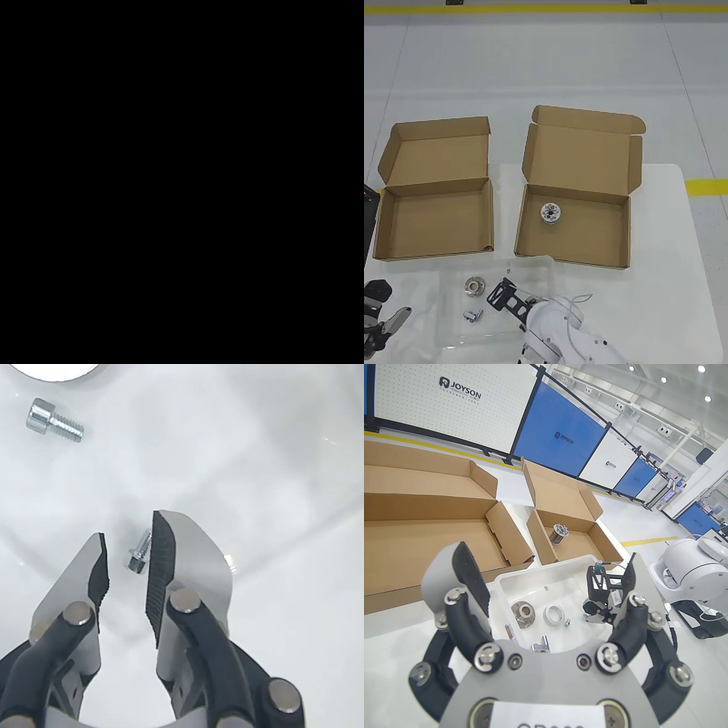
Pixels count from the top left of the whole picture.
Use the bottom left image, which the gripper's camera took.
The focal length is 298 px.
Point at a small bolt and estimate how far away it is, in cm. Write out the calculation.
Pixel: (139, 554)
Edge pixels: (135, 572), (142, 534)
Span in pixels = sqrt((142 - 135)^2 + (572 - 534)^2) = 39 px
Actual span ≈ 2.2 cm
Depth = focal length * actual span / span in pixels = 298 * 2.2 / 39 = 16.8 cm
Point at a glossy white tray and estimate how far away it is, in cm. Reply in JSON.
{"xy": [308, 444], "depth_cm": 12.9}
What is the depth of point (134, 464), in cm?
13.9
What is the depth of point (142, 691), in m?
0.21
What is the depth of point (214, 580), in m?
0.09
